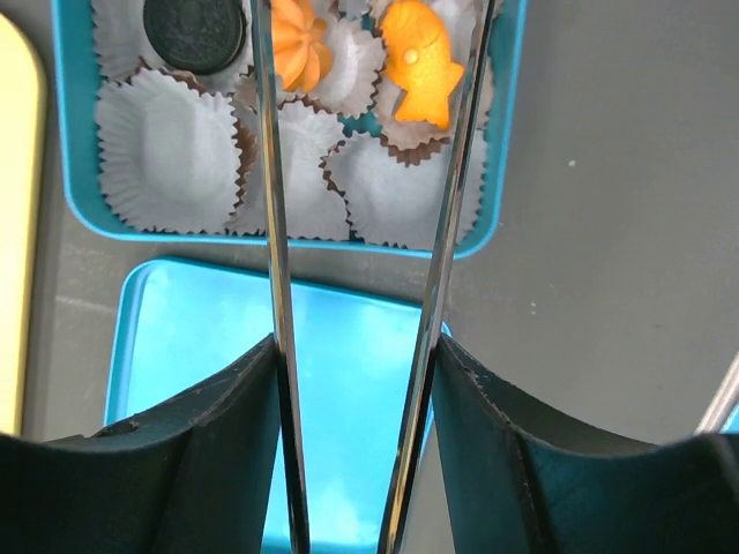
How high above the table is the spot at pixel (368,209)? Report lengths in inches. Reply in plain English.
Relative to the table, the height of the spot at pixel (368,209) is 1.0 inches.
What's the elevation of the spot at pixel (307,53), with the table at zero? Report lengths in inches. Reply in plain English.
Measured up from the table, the spot at pixel (307,53) is at 1.1 inches.
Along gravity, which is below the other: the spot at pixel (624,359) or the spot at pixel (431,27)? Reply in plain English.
Of the spot at pixel (624,359) and the spot at pixel (431,27), the spot at pixel (624,359) is lower.
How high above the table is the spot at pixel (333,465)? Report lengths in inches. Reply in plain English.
Measured up from the table, the spot at pixel (333,465) is at 0.0 inches.
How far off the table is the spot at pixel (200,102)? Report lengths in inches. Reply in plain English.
Relative to the table, the height of the spot at pixel (200,102) is 1.0 inches.
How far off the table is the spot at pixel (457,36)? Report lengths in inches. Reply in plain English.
Measured up from the table, the spot at pixel (457,36) is at 0.7 inches.
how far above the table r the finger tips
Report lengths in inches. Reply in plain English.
To bring its tips level with the table, the hand must descend 4.4 inches.
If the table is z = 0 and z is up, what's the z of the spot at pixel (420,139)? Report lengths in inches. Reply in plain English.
Relative to the table, the height of the spot at pixel (420,139) is 0.7 inches.
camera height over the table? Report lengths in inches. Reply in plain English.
The lens's height over the table is 10.0 inches.
